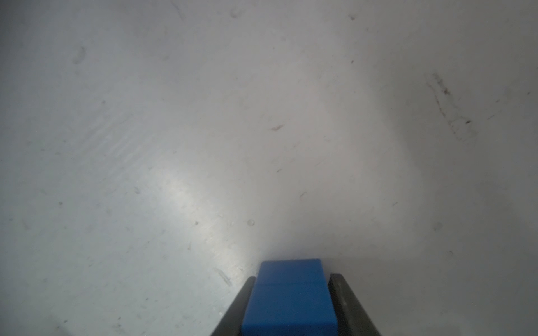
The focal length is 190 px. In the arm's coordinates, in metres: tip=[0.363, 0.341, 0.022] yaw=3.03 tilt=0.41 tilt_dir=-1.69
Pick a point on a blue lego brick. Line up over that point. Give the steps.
Blue lego brick: at (290, 296)
Going straight down, the gripper lands at: (283, 280)
Error right in the image ~ 0.001 m
Error up in the image ~ 0.006 m (as if seen from straight overhead; perspective puts the point's pixel below the landing spot)
Image right, in the arm's axes = (cos(yaw), sin(yaw)) = (cos(3.03), sin(3.03)) = (-0.994, 0.111)
Image up, in the arm's axes = (-sin(yaw), cos(yaw)) = (-0.111, -0.994)
Move = error right * image right + error up * image up = 0.001 * (-0.994, 0.111) + 0.006 * (-0.111, -0.994) = (-0.002, -0.006) m
Target = tip + move = (0.363, 0.341) + (-0.002, -0.006) = (0.361, 0.335) m
Length of the move = sqrt((-0.002)**2 + (-0.006)**2) = 0.006 m
Lined up before moving (within 0.02 m)? 0.006 < 0.02, so yes
